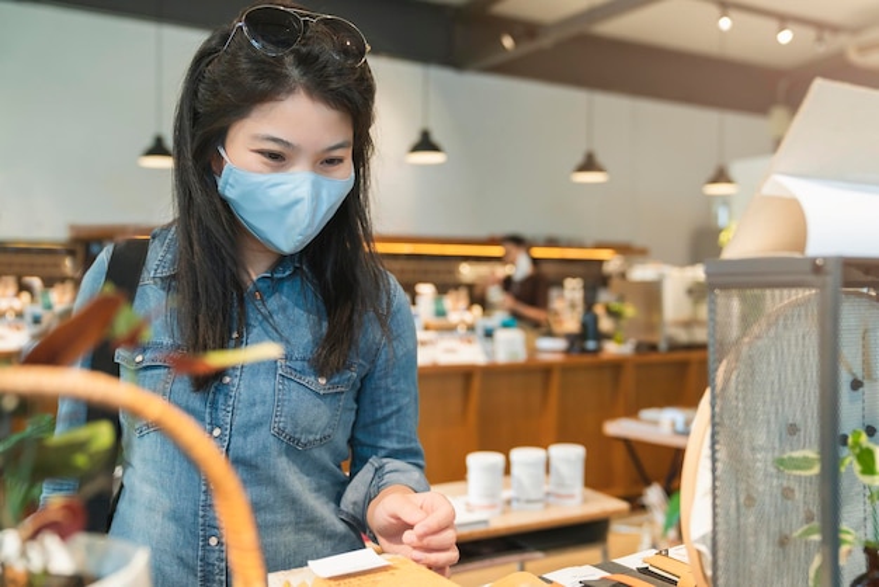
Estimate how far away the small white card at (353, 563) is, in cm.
100.2
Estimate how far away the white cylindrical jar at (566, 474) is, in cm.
288.1
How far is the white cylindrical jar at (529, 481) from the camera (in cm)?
284.6
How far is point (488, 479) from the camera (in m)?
2.779
